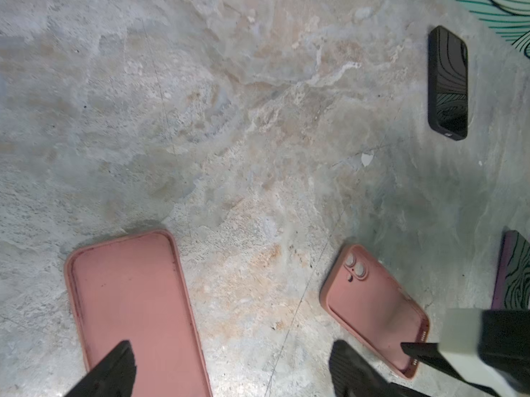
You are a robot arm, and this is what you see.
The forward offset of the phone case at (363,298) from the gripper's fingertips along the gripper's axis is 131mm.
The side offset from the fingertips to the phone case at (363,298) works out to 146mm to the right.
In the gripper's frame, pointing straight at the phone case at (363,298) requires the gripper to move down.
